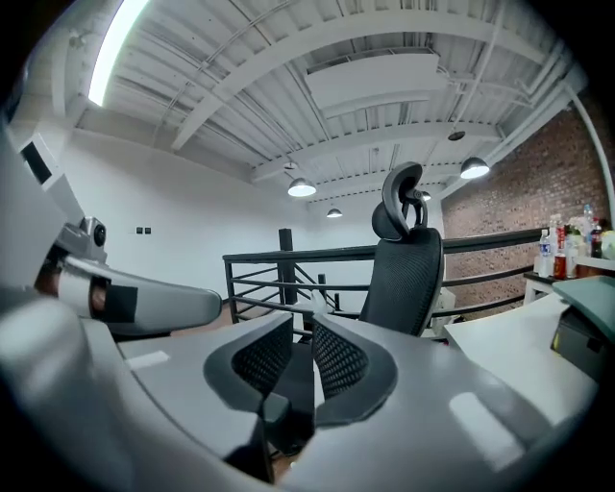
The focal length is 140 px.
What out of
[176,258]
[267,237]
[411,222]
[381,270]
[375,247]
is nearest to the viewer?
[381,270]

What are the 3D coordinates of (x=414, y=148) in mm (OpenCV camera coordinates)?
(2574, -2195, 2543)

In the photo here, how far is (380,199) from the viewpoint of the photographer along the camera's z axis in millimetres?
5158

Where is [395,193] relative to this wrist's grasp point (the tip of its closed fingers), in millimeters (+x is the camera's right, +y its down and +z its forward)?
(169, -140, 120)

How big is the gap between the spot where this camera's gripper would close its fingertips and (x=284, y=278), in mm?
2056

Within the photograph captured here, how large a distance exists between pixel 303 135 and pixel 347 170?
189.3cm

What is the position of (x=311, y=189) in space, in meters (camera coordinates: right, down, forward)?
(0.136, -0.950, 2.518)

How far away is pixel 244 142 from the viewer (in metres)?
2.36

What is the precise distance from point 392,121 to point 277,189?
344.0cm

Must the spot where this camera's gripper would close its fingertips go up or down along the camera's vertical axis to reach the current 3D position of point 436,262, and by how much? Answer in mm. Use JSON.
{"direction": "up", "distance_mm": 30}

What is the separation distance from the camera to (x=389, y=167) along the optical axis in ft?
11.57

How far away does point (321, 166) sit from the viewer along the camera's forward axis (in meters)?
3.52

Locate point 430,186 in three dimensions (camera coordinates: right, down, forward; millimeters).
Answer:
(4860, -2151, 4366)

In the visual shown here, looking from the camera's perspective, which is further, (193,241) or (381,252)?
(193,241)

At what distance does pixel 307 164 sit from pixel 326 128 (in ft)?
4.17

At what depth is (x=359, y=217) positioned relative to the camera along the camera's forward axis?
17.929 ft

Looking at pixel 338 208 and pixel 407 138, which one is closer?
pixel 407 138

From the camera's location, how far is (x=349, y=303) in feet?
16.39

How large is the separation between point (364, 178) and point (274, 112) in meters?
3.19

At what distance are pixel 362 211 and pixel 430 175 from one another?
107.52 inches

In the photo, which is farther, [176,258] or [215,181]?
[215,181]

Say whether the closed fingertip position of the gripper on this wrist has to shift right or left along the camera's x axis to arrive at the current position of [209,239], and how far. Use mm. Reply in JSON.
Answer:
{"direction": "left", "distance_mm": 1721}

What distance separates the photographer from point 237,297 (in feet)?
4.09

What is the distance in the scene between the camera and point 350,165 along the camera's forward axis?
11.469ft

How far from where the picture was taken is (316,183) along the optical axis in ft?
14.86

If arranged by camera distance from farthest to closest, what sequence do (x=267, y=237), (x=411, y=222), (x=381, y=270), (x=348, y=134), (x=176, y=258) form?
1. (x=411, y=222)
2. (x=267, y=237)
3. (x=348, y=134)
4. (x=176, y=258)
5. (x=381, y=270)

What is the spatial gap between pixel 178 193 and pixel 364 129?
134.23 inches
